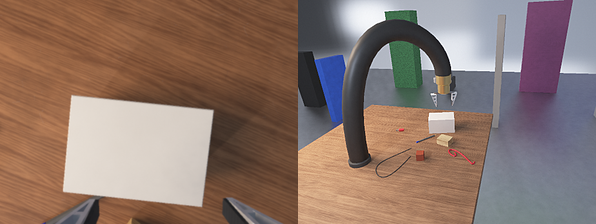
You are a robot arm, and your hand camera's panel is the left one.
From the wrist camera, does the pencil show up left or right of the gripper?
I'd say left.
If the end effector travels 9.1 cm straight along where it's pointed, does it stop short of the pencil? Write 1 for yes and 0 for no.
1
Based on the wrist camera, what up or down move of the end effector aligns it with the pencil? Round it.
That's 9 cm down, gripper frame.
